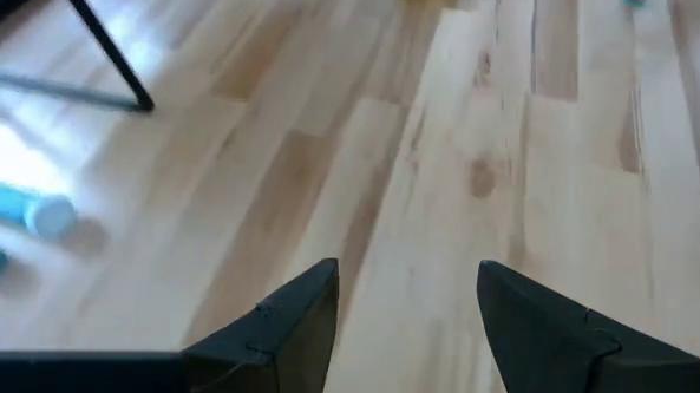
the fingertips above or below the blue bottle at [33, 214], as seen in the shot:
below
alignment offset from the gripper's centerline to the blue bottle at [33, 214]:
219 millimetres to the left, 23 millimetres down
